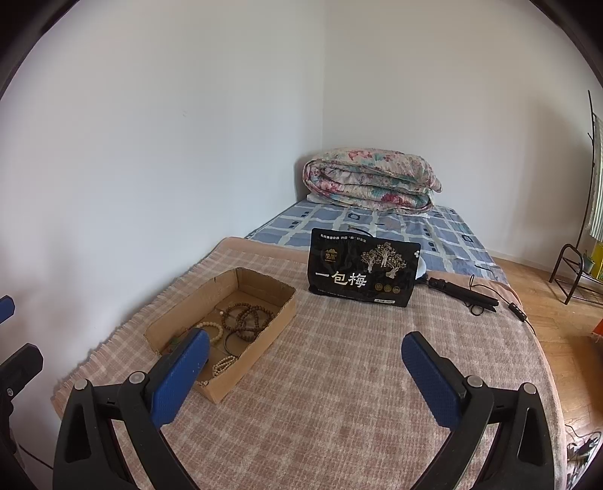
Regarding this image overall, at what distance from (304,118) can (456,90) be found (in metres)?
1.13

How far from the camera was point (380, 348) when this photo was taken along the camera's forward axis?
15.22 inches

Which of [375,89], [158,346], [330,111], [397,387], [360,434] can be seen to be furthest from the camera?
[330,111]

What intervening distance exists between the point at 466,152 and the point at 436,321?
145.8 cm

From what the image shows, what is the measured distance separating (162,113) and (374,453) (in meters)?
0.76

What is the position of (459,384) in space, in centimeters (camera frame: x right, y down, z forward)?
(5.7, 4.4, 6.1)

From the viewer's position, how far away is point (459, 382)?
0.204 ft

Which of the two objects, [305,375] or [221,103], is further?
[221,103]

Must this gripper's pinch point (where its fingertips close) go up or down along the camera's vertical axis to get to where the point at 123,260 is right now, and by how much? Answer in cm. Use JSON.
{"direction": "up", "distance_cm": 4.0}

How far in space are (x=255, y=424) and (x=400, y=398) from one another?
0.22 meters

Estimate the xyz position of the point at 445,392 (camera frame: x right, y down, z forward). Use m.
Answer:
(0.052, 0.048, 0.063)

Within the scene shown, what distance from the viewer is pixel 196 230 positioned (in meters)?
0.62

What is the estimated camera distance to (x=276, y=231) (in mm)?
913

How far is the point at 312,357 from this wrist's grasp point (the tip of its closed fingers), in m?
0.28

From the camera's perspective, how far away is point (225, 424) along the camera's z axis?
10.08 inches

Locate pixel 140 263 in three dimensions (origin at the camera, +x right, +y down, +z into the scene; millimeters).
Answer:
(-385, 3, 448)

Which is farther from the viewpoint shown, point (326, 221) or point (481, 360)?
point (326, 221)

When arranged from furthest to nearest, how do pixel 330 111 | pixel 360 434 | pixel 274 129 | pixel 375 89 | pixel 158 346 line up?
pixel 330 111 > pixel 375 89 > pixel 274 129 > pixel 158 346 > pixel 360 434

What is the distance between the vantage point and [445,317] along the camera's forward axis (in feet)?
1.47

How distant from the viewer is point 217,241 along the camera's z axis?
28.62 inches

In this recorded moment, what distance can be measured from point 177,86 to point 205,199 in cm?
34.9

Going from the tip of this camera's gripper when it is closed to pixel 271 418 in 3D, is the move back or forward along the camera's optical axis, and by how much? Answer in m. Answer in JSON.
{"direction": "forward", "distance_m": 0.144}

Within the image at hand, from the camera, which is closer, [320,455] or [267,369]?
[320,455]

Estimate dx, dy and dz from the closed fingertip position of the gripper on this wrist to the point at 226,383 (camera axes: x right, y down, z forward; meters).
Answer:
(-0.113, 0.139, 0.161)

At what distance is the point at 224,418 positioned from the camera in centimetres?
26.6

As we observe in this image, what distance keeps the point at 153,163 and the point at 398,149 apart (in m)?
1.50

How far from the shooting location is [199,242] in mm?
641
